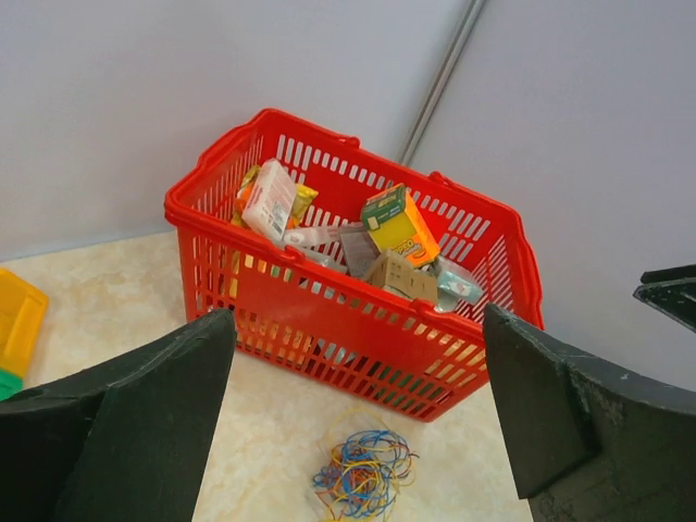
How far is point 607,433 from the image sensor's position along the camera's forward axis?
2.84 inches

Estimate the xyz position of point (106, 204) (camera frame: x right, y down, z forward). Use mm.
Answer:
(-386, -88, 657)

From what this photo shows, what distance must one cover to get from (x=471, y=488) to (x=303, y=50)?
0.705 metres

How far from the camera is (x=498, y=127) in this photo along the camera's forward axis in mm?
869

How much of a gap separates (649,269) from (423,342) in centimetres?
50.1

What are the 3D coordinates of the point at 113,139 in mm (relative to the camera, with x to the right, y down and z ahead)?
(-339, -172, 594)

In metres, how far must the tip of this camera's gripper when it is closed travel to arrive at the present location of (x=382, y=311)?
0.326

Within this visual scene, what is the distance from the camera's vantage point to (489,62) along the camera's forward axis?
0.850 metres

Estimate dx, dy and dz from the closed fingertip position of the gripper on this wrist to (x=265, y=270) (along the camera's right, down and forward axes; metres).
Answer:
(-0.096, -0.010, 0.311)

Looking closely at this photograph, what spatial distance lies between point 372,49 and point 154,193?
0.461 m

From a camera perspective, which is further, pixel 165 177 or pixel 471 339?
pixel 165 177

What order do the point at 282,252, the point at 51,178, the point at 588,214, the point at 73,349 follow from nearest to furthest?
the point at 282,252, the point at 73,349, the point at 51,178, the point at 588,214

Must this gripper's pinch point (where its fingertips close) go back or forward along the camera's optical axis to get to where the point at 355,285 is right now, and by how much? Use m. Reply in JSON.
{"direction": "forward", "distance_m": 0.293}

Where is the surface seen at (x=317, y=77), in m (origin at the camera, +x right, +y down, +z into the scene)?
(-0.064, -0.323, 0.742)

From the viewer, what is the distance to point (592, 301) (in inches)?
31.82

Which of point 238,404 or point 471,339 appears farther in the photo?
point 238,404

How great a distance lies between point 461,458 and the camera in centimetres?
60.3

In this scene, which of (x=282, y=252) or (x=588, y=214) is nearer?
(x=282, y=252)

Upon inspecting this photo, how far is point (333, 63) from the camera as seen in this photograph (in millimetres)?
743

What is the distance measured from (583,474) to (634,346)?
845 mm

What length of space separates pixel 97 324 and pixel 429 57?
2.571 feet

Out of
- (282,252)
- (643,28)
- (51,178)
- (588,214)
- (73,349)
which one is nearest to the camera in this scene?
(282,252)

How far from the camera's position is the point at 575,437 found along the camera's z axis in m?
0.083

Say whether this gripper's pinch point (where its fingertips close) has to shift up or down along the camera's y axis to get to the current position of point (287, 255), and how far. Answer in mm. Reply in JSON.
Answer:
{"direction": "up", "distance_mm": 26}

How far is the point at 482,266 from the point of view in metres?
0.703

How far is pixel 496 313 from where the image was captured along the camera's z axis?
0.132 m

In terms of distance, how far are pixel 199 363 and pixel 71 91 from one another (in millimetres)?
562
